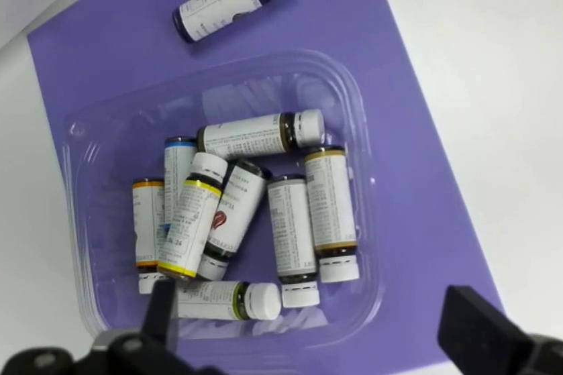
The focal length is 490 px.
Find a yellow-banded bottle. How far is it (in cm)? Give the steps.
Pixel: (191, 231)
Opposite edges: (176, 209), (212, 220)
Size in the image = sqrt((212 - 176)**2 + (220 - 209)**2) = 38 px
True size ~ 2.3 cm
Distance from the camera = focal length * true size / size in the image = 490 * 2.3 / 38 = 29.7 cm
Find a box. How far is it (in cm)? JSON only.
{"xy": [118, 141], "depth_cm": 36.8}
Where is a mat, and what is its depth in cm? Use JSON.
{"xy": [423, 221], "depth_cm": 28.4}
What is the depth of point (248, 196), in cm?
30.3
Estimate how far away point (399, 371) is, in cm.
28.9
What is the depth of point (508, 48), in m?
0.269
